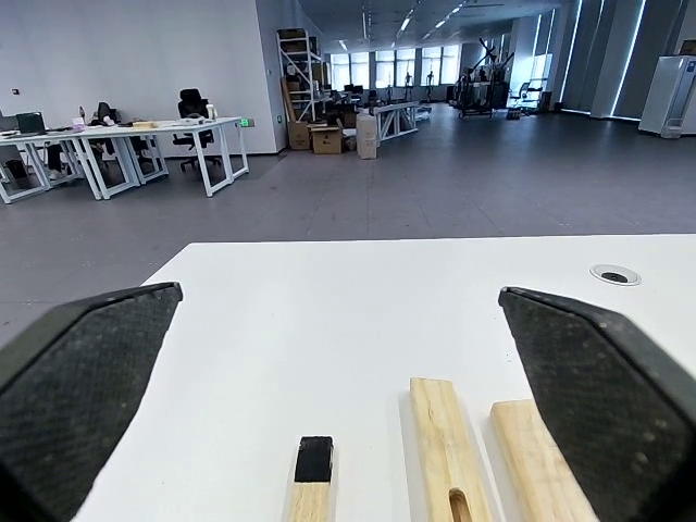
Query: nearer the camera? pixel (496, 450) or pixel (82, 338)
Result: Pixel (82, 338)
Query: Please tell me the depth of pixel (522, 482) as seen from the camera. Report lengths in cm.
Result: 21.8 cm
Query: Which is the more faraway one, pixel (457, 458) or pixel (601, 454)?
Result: Pixel (457, 458)
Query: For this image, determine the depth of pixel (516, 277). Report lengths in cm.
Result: 48.2 cm
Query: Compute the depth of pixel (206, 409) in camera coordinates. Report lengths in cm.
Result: 31.3 cm
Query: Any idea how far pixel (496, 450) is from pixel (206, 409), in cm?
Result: 25.6 cm
